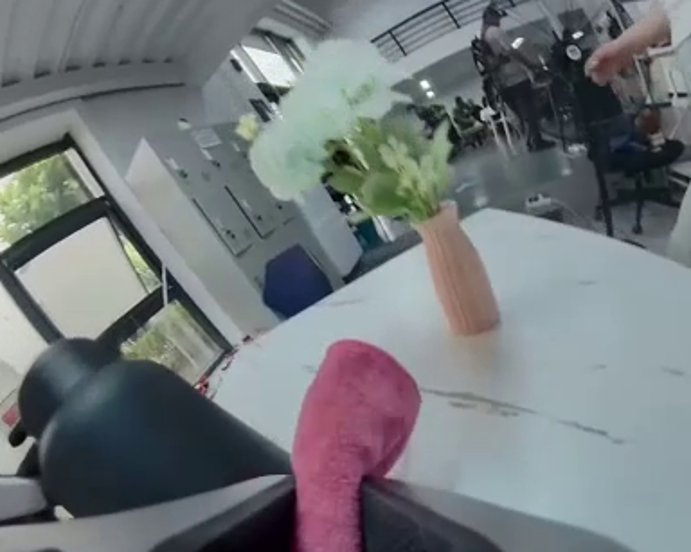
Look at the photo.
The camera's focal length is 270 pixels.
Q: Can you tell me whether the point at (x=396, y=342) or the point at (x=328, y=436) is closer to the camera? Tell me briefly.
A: The point at (x=328, y=436) is the nearer one.
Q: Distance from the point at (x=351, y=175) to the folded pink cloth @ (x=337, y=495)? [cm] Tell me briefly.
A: approx 20 centimetres
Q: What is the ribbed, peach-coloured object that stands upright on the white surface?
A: It is a vase.
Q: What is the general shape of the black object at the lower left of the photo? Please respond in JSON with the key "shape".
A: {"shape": "bottle-like, with a rounded body and a narrower neck"}
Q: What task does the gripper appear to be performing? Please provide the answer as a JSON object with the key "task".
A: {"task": "holding a pink cloth over a white table, possibly to wipe it"}
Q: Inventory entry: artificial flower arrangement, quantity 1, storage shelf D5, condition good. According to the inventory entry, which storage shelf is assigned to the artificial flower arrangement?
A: The artificial flower arrangement is assigned to storage shelf D5.
